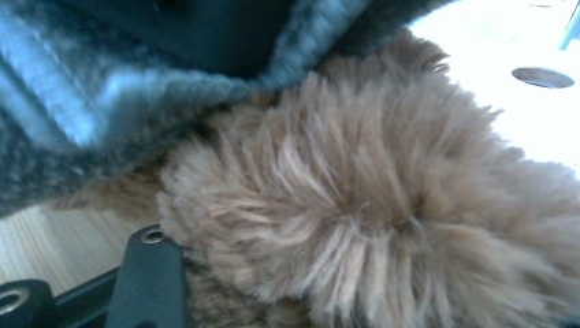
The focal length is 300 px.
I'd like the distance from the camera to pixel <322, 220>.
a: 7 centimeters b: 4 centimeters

a

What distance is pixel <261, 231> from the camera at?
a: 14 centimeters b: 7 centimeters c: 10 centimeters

b

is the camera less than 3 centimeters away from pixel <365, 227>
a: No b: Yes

a

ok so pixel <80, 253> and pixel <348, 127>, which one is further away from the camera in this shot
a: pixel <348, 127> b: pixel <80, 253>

b

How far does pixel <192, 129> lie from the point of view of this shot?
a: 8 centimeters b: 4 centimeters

a

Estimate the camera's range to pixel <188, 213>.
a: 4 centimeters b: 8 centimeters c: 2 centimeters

b

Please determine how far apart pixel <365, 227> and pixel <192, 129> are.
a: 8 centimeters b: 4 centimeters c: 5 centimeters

c

